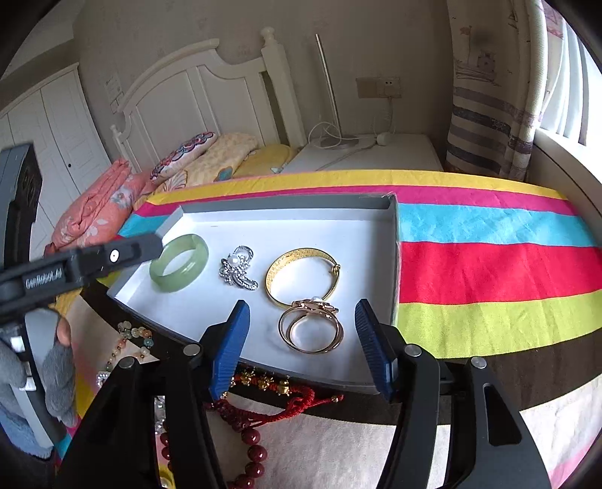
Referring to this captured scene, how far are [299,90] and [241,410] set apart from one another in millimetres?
1050

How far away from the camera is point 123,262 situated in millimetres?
116

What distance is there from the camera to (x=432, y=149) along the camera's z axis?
0.668 m

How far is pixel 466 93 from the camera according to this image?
401 mm

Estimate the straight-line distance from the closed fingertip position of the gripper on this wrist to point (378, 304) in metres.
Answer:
0.062

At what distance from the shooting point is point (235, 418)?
11.1cm

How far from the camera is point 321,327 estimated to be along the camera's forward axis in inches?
6.22

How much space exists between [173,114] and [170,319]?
4.362 feet

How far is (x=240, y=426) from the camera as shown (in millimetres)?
107

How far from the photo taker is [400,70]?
0.630 m

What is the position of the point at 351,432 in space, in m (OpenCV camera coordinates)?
(0.028, 0.107, 0.102)

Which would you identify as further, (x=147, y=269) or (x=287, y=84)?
(x=287, y=84)

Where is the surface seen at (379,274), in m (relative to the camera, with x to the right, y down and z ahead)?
(0.062, 0.021, 0.178)

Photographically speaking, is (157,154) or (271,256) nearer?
(271,256)

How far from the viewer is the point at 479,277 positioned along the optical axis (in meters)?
0.151

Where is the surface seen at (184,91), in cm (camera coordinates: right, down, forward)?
(-62.1, -82.9, 89.3)

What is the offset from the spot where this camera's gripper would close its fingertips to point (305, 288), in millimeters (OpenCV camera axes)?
(1, -4, 58)

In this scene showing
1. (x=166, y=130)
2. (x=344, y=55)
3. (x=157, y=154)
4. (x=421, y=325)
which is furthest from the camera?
(x=157, y=154)

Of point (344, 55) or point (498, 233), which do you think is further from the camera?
point (344, 55)

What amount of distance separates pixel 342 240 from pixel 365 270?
4.3 centimetres

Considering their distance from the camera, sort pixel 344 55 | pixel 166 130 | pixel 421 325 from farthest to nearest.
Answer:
pixel 166 130
pixel 344 55
pixel 421 325

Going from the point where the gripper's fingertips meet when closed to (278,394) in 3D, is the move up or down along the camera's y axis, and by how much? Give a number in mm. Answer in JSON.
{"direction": "down", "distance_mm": 58}

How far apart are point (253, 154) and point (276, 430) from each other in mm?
1006

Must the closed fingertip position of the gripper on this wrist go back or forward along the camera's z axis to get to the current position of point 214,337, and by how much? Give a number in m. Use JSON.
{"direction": "back", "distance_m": 0.048}

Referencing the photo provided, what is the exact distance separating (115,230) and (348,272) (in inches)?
45.12

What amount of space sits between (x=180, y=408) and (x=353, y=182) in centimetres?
30.2

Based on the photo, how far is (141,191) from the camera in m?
0.995
